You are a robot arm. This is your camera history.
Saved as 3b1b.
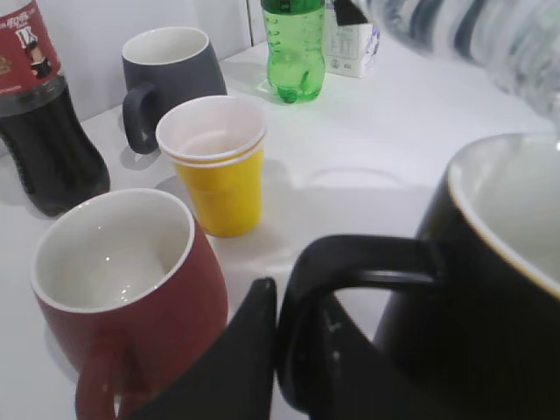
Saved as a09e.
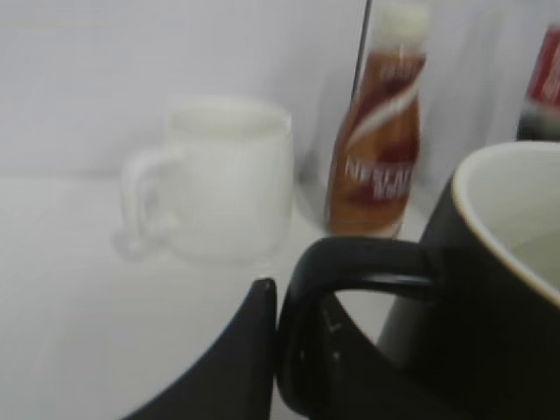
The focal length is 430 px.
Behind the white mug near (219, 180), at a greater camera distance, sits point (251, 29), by 3.3 in.
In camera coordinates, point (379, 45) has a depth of 10.1 in.
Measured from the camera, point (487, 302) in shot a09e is 3.1 in away.
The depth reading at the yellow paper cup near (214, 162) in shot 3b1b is 10.2 in.
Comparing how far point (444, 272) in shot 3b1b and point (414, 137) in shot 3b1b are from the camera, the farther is point (414, 137) in shot 3b1b.
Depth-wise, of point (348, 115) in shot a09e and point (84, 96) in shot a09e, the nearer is point (348, 115) in shot a09e.
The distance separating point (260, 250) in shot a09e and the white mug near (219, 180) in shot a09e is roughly 2.3 in.
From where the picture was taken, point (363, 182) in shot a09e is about 10.9 in away.
